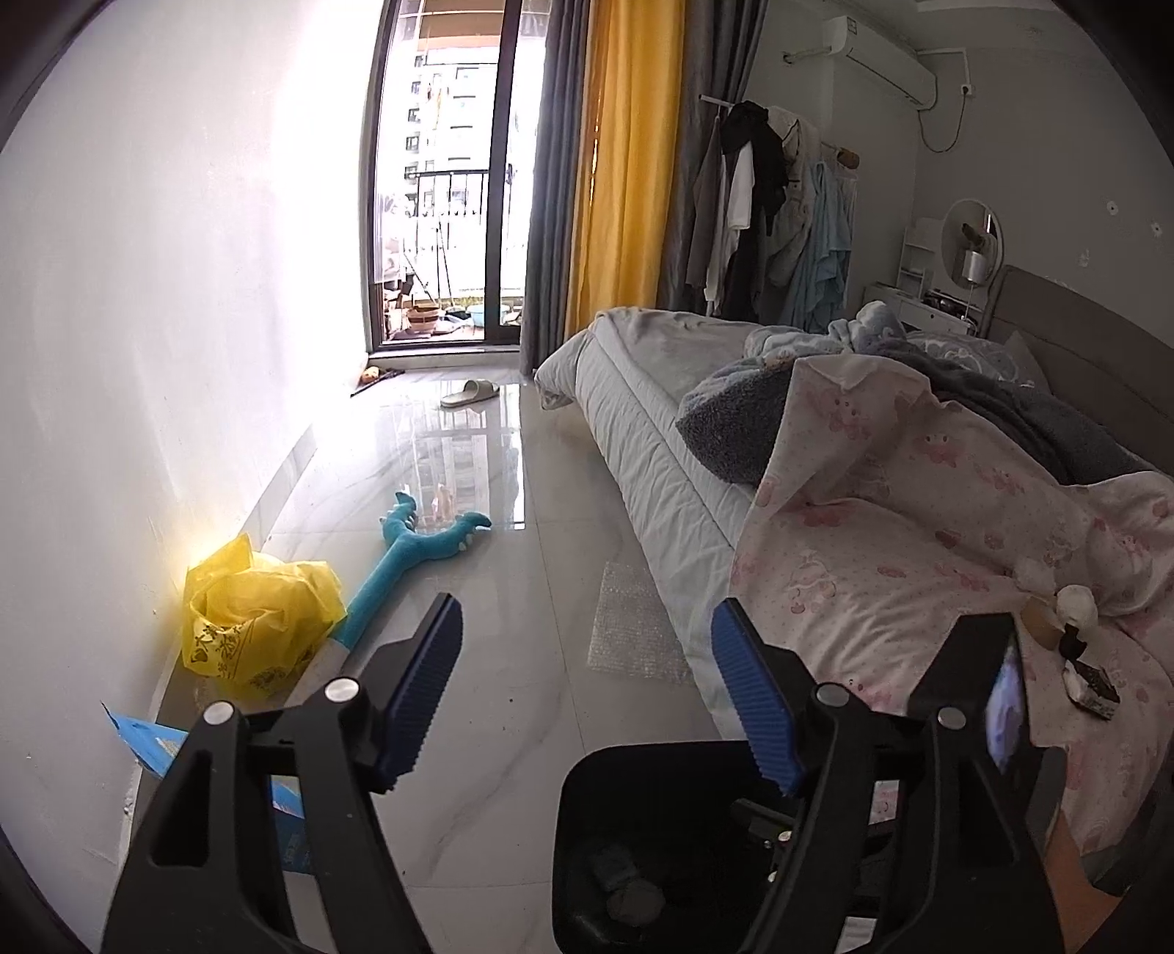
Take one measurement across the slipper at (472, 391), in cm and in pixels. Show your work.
Physical size ≈ 22.2 cm
Opposite edges: (440, 401), (494, 385)
Size in the image = √((494 − 440)² + (401 − 385)²) = 56 px
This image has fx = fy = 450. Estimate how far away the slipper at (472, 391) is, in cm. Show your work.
Depth = focal length × physical size / size in the image = 450 × 22.2 / 56 = 178.4 cm
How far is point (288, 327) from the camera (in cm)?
106.3
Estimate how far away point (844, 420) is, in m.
0.372
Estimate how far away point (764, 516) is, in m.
0.396
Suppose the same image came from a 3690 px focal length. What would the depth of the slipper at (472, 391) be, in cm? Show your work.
Depth = focal length × physical size / size in the image = 3690 × 22.2 / 56 = 1462.8 cm
